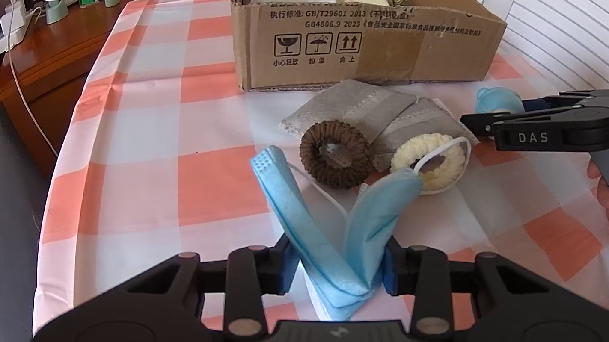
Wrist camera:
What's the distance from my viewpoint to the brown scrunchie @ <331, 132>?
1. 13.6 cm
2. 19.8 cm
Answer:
2. 19.8 cm
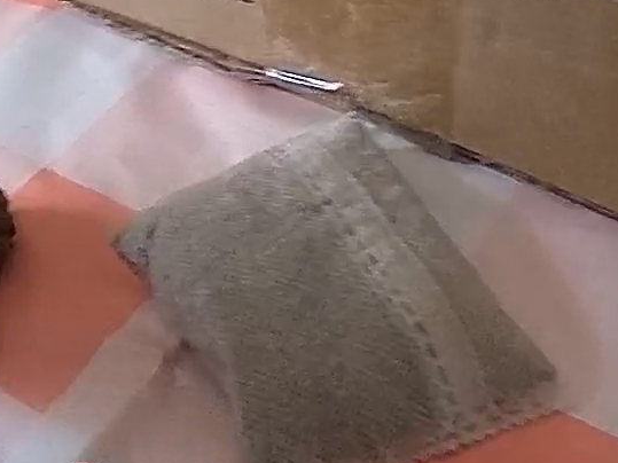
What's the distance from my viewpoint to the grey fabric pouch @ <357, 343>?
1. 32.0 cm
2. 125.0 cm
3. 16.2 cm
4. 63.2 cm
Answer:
3. 16.2 cm
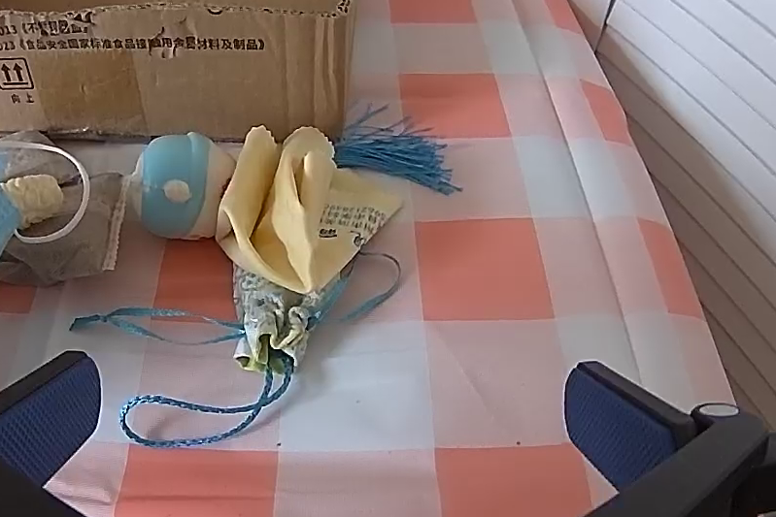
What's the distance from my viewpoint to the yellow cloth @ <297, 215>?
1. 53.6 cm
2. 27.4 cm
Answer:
2. 27.4 cm
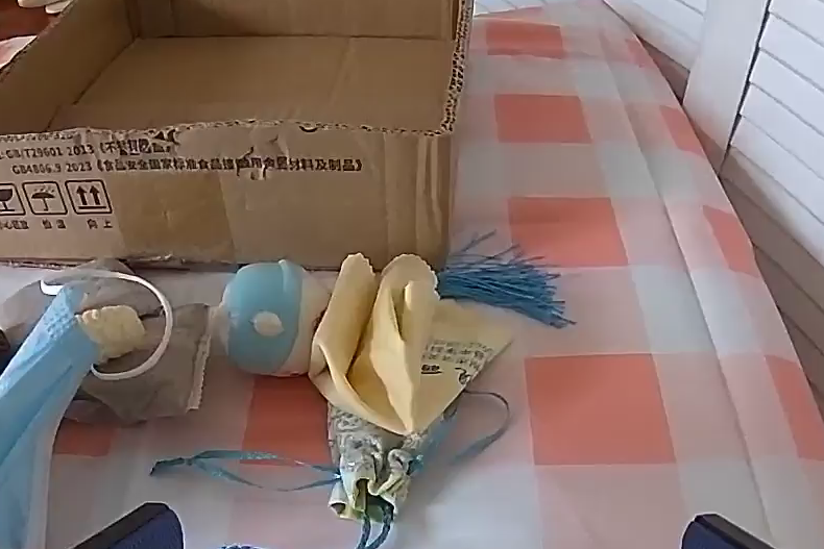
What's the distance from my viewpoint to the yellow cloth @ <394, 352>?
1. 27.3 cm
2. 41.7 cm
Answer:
1. 27.3 cm
